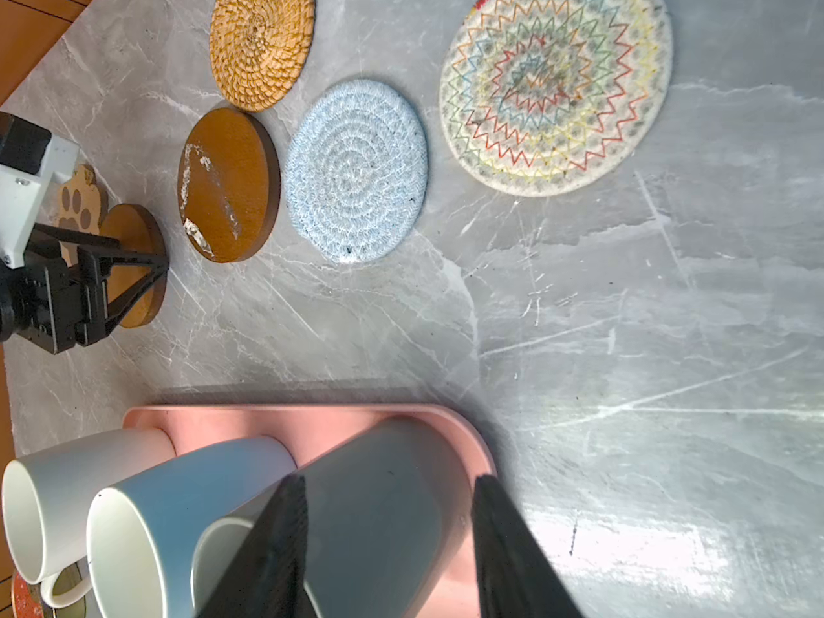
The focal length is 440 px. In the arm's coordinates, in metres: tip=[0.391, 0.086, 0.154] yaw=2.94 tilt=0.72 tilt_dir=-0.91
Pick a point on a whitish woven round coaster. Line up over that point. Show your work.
Whitish woven round coaster: at (555, 68)
Spot straight below the gripper: (552, 354)
Offset right in the picture: about 0.003 m
Offset up in the picture: about 0.127 m
Picture right, in the arm's axes = (cos(yaw), sin(yaw)) = (cos(2.94), sin(2.94)) = (-0.980, 0.200)
Picture up, in the arm's axes = (-sin(yaw), cos(yaw)) = (-0.200, -0.980)
Move = offset right * picture right + offset up * picture up = 0.003 * (-0.980, 0.200) + 0.127 * (-0.200, -0.980) = (-0.028, -0.124) m
New position = tip + move = (0.391, 0.086) + (-0.028, -0.124) = (0.363, -0.038) m
Distance to move = sqrt((-0.028)^2 + (-0.124)^2) = 0.127 m
Lined up before the move (within 0.02 m)? 0.127 >= 0.02, so no
